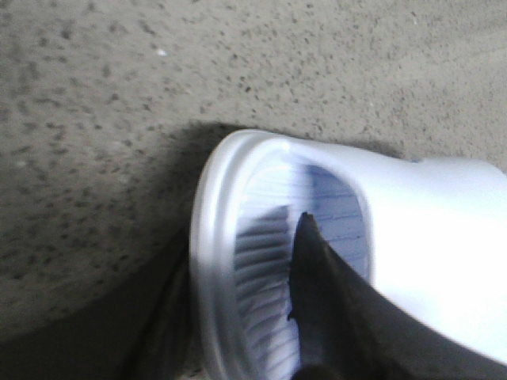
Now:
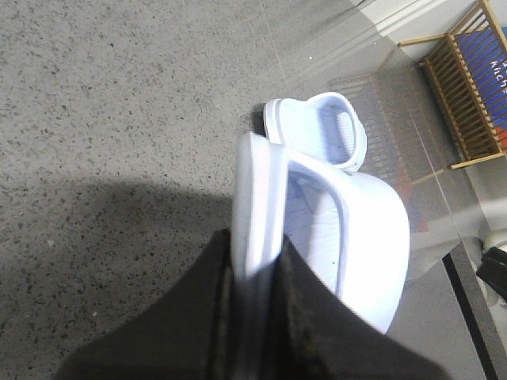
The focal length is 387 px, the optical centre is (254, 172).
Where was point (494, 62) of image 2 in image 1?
out of view
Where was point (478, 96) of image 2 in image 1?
out of view
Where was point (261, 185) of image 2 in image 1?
moved
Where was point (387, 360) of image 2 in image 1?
on the gripper
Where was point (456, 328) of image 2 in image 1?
out of view
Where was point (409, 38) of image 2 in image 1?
out of view
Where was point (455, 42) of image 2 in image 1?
out of view
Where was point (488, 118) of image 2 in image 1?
out of view
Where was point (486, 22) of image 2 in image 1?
out of view
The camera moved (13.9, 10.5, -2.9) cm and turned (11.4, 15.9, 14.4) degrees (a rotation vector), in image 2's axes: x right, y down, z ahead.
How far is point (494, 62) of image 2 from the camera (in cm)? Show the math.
In image 1: out of view, so can't triangulate
Estimated depth ≈ 122.0 cm
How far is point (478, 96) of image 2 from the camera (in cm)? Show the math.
In image 1: out of view, so can't triangulate
Estimated depth ≈ 124.4 cm
